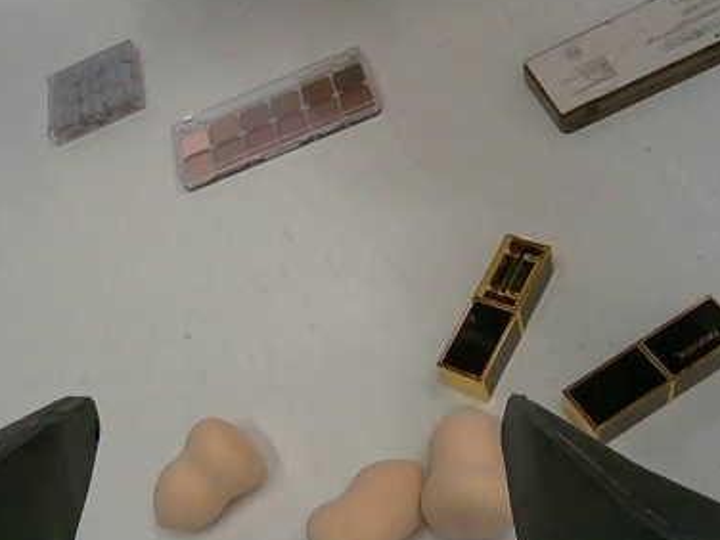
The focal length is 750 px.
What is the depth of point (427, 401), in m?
0.35
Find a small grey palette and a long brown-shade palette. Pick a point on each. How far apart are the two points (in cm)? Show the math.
Small grey palette: pixel (96, 92), depth ≈ 52.6 cm
Long brown-shade palette: pixel (322, 98), depth ≈ 45.6 cm
Gap in the image plane ≈ 16.2 cm
Depth gap = 52.6 − 45.6 = 7.0 cm
Straight-line distance = √(gap in the image plane² + depth gap²) = √(16.2² + 7.0²) = 17.6 cm
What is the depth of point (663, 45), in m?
0.39
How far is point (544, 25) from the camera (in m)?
0.43
